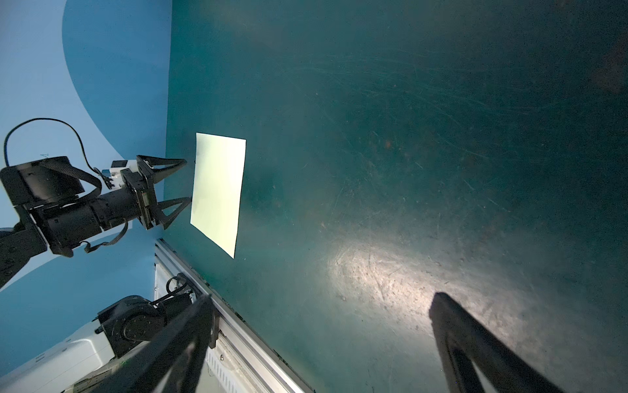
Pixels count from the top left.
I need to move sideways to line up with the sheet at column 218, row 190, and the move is 18.7 cm left.
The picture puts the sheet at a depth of 43.1 cm.
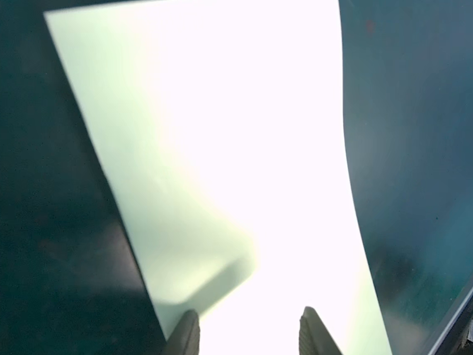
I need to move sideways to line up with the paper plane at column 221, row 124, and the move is 0.8 cm left.
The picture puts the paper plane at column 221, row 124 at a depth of 8.8 cm.
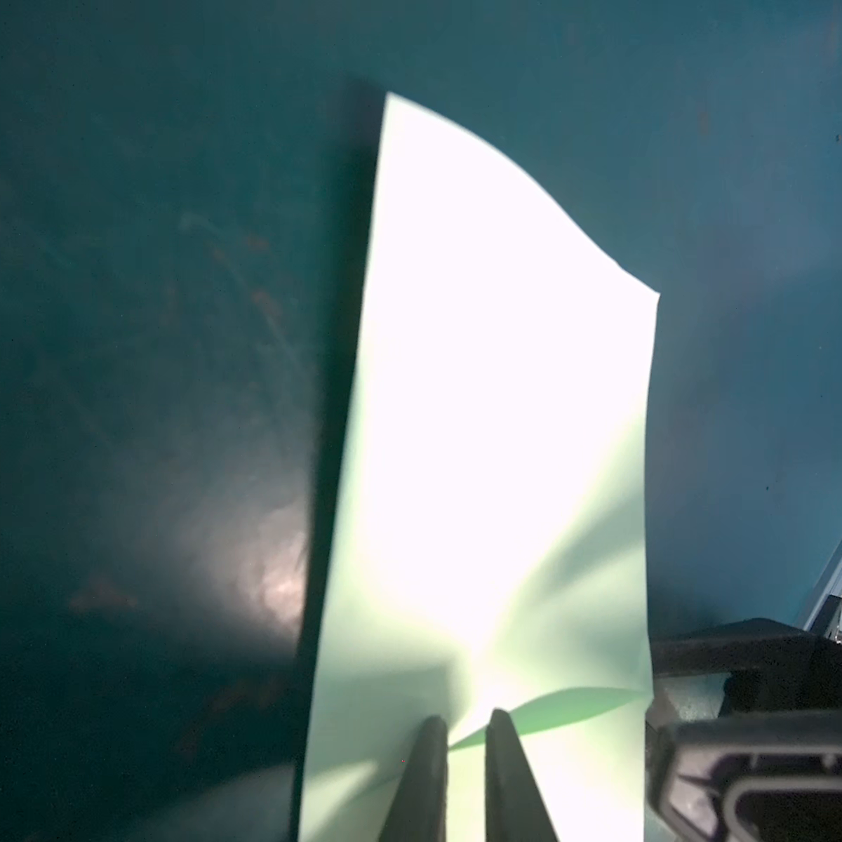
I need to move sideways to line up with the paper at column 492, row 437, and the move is 0.6 cm right.
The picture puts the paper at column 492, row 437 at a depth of 9.3 cm.
